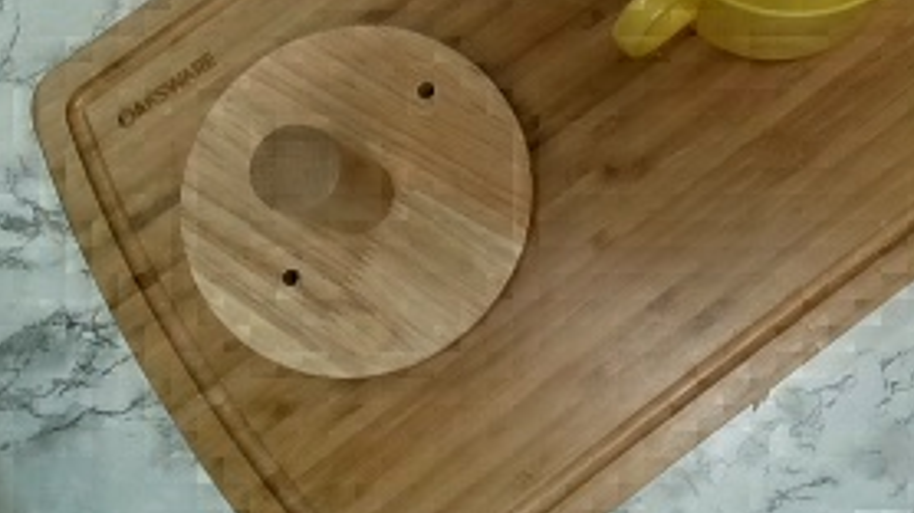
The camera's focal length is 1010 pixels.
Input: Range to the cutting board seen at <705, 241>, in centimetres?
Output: 42.3 centimetres
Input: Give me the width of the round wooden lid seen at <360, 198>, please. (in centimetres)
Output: 14.1 centimetres
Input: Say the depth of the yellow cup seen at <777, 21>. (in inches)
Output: 14.6 inches
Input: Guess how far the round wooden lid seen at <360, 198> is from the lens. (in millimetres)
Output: 371 millimetres
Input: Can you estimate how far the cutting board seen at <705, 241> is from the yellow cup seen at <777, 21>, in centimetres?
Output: 10.3 centimetres
